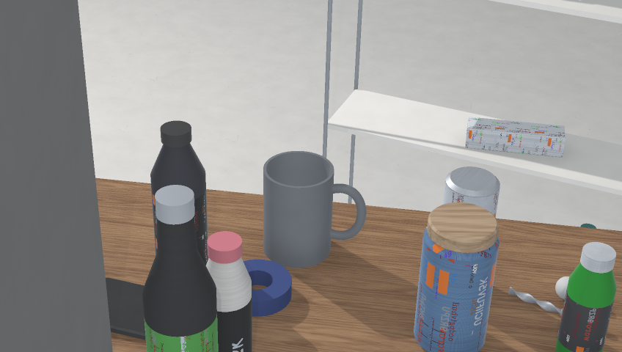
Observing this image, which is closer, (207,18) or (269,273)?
(269,273)

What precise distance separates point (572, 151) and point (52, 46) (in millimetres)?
1374

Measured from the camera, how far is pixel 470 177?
1018mm

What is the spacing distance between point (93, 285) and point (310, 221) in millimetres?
277

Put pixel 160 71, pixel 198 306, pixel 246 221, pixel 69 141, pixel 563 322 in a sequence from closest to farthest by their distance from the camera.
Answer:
pixel 69 141
pixel 198 306
pixel 563 322
pixel 246 221
pixel 160 71

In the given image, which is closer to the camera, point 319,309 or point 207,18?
point 319,309

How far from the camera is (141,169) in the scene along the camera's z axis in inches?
96.07

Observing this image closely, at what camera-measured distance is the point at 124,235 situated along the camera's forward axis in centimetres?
115.2

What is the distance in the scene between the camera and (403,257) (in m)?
1.130

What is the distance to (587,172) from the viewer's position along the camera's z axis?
6.095 feet

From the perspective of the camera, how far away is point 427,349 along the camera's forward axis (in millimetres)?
990

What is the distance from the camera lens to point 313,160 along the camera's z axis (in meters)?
1.116

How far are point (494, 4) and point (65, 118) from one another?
2.748 m

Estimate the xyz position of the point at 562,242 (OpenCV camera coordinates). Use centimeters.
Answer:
(28.0, 7.4, 116.1)

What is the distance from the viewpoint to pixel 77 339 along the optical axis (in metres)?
0.823

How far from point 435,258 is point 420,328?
0.291 feet

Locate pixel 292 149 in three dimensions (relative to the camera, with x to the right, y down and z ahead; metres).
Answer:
(-0.046, -0.065, 2.538)
